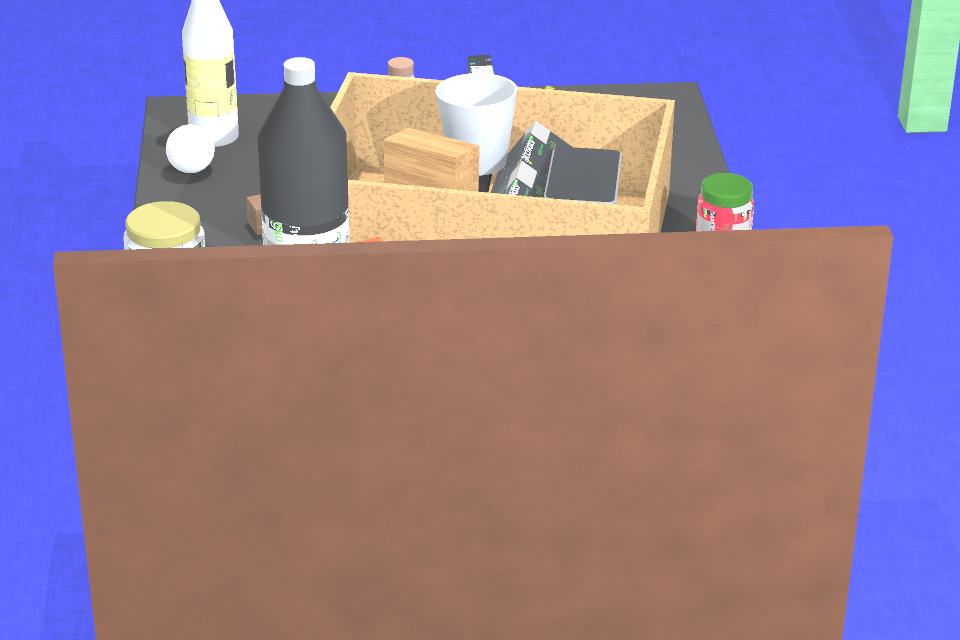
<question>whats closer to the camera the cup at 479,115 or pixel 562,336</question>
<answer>Pixel 562,336.</answer>
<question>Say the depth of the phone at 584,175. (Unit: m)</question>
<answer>2.37 metres.</answer>
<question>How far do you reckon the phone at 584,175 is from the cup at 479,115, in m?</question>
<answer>0.14 metres.</answer>
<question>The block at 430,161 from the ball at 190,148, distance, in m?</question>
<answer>0.32 metres.</answer>
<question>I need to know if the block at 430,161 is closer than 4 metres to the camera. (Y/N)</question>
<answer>Y.</answer>
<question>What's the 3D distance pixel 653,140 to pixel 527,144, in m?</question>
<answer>0.16 metres.</answer>
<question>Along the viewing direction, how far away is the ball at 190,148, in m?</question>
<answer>2.53 metres.</answer>
